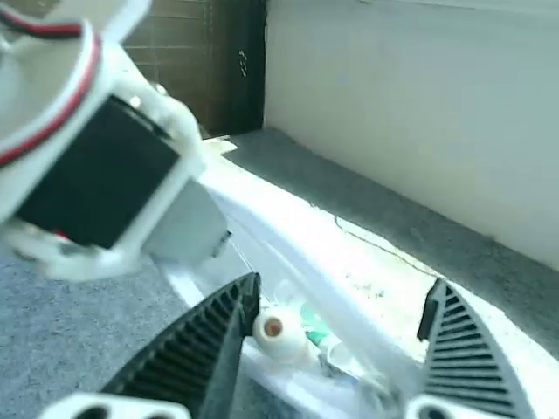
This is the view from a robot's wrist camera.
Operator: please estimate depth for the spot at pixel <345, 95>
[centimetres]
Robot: 61.4 cm from the camera.
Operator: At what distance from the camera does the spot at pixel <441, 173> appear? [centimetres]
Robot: About 52.9 cm from the camera.
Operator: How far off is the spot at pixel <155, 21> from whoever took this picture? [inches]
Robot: 23.3 in from the camera.
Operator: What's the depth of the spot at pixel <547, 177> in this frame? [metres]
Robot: About 0.430 m.
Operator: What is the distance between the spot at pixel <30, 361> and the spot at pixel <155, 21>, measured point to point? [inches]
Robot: Somewhere around 19.2 in.
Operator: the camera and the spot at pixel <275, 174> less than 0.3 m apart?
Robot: no
